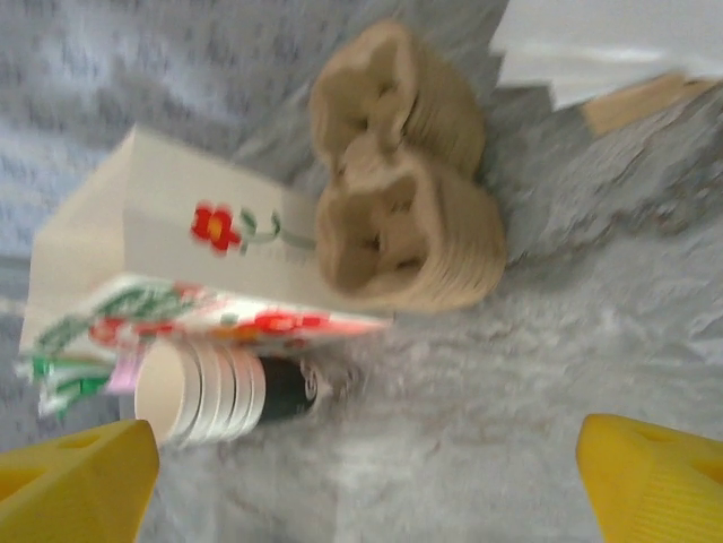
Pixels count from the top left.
Q1. Which lies at a shorter distance from the camera: the spot at (301, 270) or the spot at (162, 240)?
A: the spot at (301, 270)
B: the spot at (162, 240)
A1. B

Q2. If I'm looking through this camera, how far away is the spot at (277, 388)?
A: 310 millimetres
B: 444 millimetres
A2. B

Q3. Report the depth value at the spot at (379, 68).
A: 801 millimetres
B: 366 millimetres
A3. B

Q4. What is the depth value of the spot at (391, 287)?
A: 298 millimetres
B: 846 millimetres
C: 176 millimetres
D: 502 millimetres
A4. A

Q5. depth of the spot at (655, 190)
A: 69 millimetres
B: 195 millimetres
C: 327 millimetres
D: 116 millimetres
A5. C

Q6. From the camera, how far is the spot at (420, 241)?
A: 160 millimetres
B: 330 millimetres
A6. B

Q7. Compute the norm of the vector from the spot at (391, 287) to the spot at (379, 68).
A: 530 millimetres
B: 320 millimetres
C: 193 millimetres
A7. C

